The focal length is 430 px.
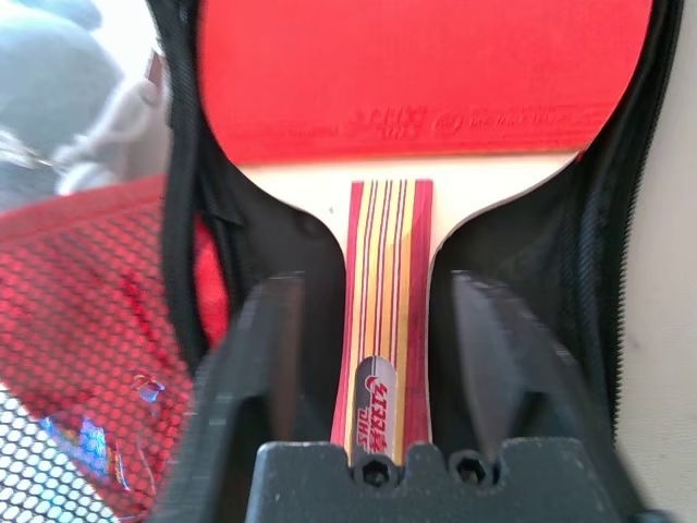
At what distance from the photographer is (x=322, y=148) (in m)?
0.115

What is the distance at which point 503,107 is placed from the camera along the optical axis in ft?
0.357

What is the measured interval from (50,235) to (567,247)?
0.170m

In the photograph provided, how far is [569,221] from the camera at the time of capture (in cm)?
13.2

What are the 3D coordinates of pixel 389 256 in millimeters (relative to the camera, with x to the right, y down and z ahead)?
(11, -1, 104)

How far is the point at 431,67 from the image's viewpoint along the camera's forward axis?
0.441ft

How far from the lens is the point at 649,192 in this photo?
0.128 m

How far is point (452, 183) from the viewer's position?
10.5 cm

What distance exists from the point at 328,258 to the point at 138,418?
88 millimetres

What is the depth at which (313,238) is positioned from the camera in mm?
150

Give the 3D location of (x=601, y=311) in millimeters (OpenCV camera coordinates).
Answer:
(77, 15, 125)

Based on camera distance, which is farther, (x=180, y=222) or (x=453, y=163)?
(x=180, y=222)

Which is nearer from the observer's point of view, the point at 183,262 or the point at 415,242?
the point at 415,242

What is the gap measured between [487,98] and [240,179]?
0.299 feet

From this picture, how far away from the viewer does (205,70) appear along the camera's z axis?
0.521 ft

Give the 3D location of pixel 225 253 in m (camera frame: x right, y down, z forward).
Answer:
(-0.043, -0.003, 0.157)

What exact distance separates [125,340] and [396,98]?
124 millimetres

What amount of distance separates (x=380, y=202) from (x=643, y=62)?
0.101 meters

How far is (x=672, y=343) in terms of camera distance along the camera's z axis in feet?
0.396
